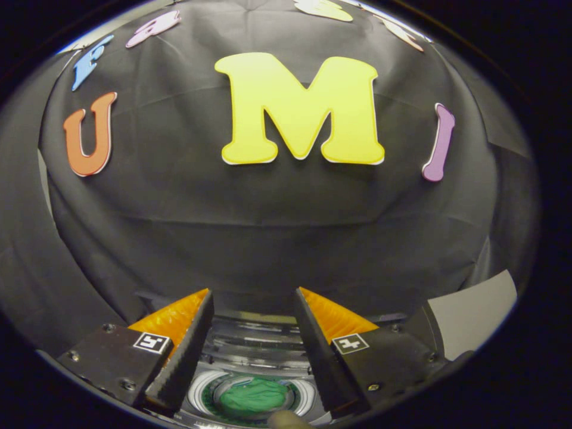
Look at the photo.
**Relative to the camera, is pixel column 219, row 140 nearer than pixel column 389, row 184?**
Yes.

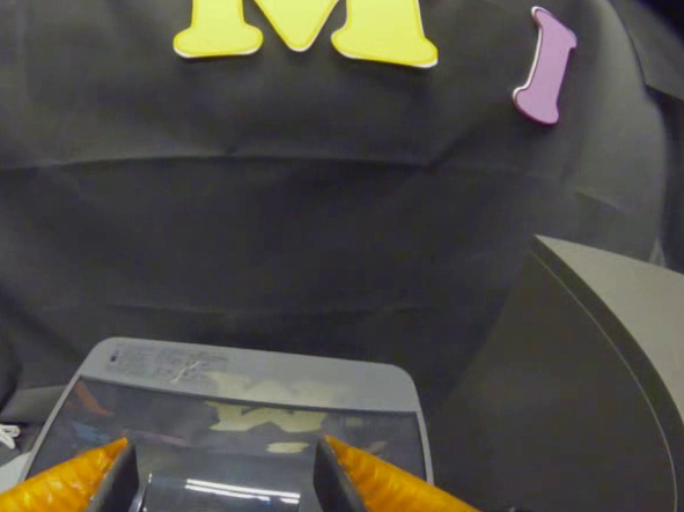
**Relative to the camera, is pixel column 405, row 52 nearer than pixel column 514, row 328?**
No.

